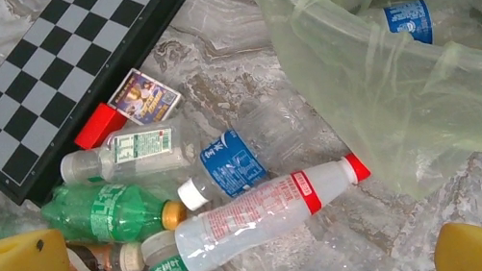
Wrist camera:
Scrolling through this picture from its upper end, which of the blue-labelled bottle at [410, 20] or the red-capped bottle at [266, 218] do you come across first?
The blue-labelled bottle.

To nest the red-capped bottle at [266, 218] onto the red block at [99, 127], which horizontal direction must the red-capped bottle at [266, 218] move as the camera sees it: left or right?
Left.

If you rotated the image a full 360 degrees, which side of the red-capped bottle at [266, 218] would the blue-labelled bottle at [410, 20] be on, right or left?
Right.

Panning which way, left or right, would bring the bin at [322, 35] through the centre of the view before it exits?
Right.

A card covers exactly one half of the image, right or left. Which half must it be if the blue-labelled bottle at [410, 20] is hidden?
Right.

